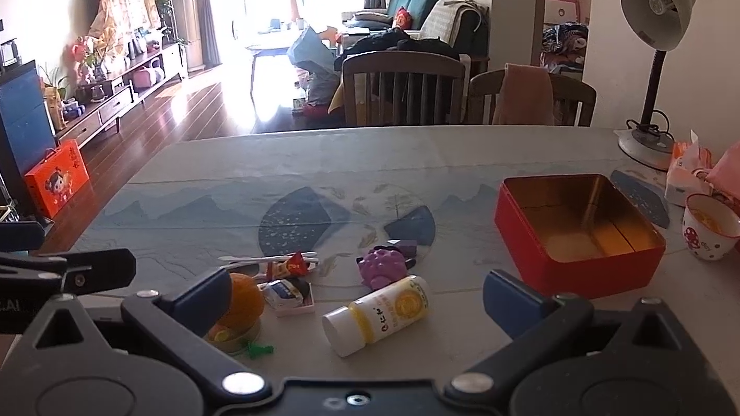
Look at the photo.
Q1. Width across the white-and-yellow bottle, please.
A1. About 0.044 meters.

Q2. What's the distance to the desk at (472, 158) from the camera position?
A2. About 0.688 meters.

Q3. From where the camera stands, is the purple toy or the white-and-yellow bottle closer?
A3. The white-and-yellow bottle.

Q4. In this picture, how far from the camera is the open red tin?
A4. About 0.484 meters.

